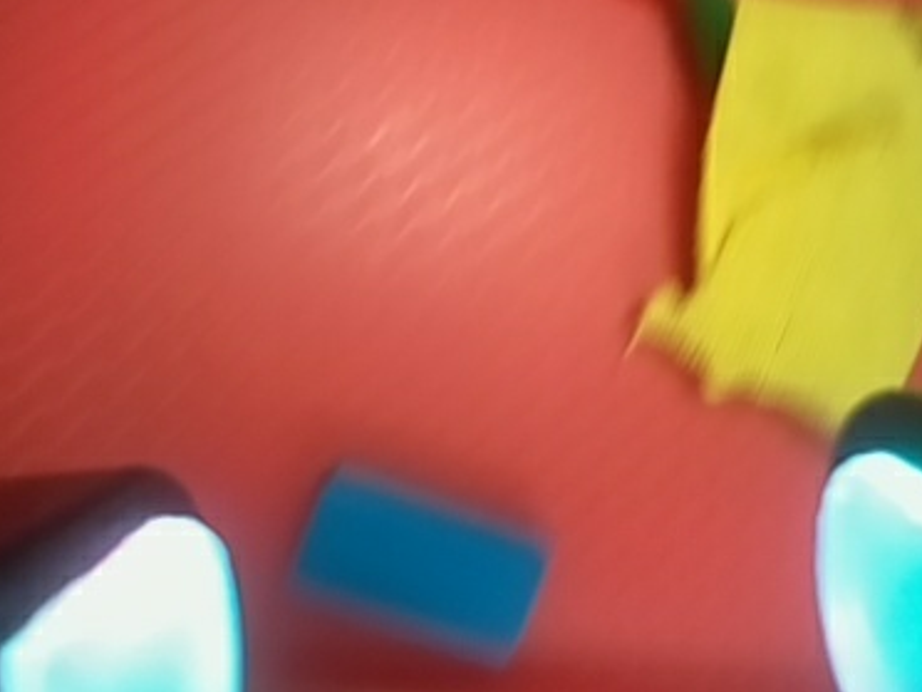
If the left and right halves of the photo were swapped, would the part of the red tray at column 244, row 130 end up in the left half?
no

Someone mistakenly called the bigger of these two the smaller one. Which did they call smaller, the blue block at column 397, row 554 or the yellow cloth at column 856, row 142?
the yellow cloth

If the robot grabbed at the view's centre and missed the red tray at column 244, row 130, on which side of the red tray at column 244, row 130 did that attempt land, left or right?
right

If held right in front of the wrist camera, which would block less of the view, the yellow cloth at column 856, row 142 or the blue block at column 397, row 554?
the blue block

